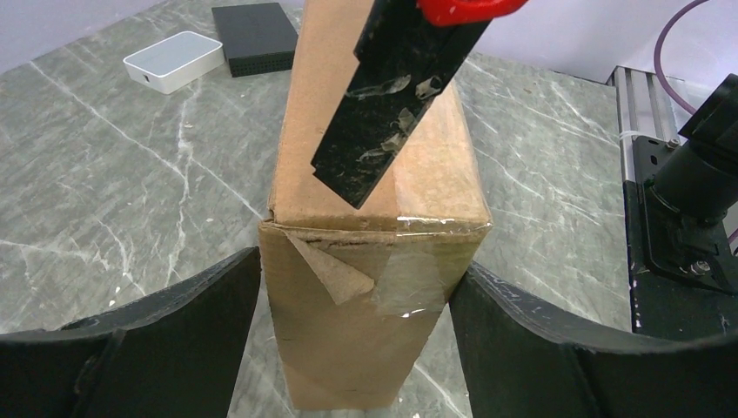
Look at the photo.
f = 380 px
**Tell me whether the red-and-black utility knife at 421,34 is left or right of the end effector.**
Right

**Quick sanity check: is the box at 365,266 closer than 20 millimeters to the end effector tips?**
No

